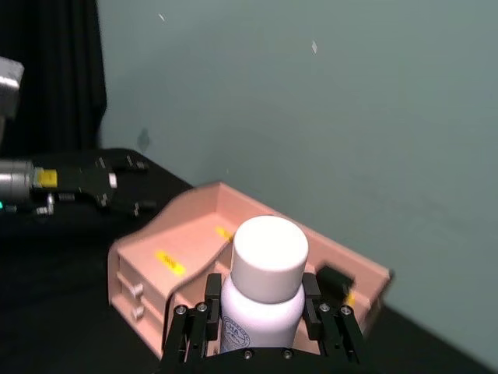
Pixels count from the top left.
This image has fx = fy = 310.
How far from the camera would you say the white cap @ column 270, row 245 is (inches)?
5.3 inches.
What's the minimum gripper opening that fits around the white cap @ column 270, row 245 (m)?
0.031 meters.
